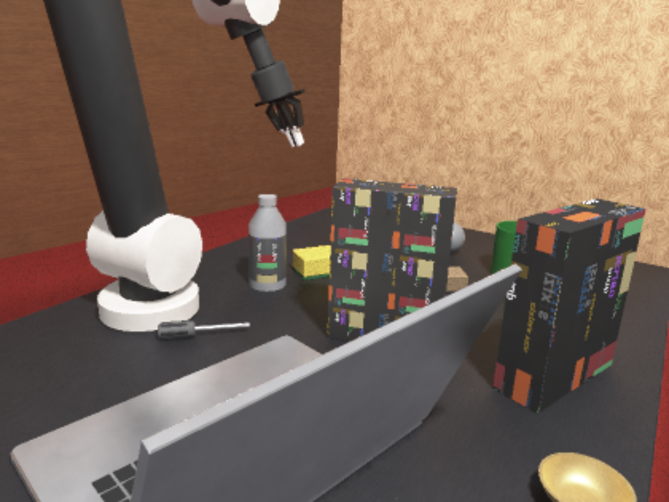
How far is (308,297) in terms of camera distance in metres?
0.882

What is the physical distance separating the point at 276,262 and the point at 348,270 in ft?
0.677

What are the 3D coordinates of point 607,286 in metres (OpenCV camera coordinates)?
(0.322, 0.041, 0.635)

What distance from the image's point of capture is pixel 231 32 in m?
0.962

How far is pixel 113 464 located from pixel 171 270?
30.9 centimetres

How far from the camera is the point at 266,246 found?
2.857 feet

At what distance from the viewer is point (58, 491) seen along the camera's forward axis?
0.460m

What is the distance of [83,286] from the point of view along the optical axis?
8.027ft

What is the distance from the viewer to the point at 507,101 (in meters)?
1.160

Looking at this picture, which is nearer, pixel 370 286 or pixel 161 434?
pixel 161 434

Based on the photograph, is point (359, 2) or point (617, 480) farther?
point (359, 2)

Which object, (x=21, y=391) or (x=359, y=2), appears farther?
(x=359, y=2)

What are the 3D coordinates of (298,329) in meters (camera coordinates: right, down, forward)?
(-0.052, 0.112, 0.776)

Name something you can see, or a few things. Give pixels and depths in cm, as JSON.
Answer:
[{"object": "bowl", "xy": [586, 488], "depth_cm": 50.0}, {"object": "bottle", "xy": [266, 246], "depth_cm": 87.1}, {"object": "box", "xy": [566, 298], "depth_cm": 57.4}, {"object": "sponge", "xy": [311, 262], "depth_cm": 94.1}]

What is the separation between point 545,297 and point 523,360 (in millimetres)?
85

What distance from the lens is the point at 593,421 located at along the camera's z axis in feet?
1.970

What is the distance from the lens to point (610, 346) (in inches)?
27.37

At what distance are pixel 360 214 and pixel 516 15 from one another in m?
0.702
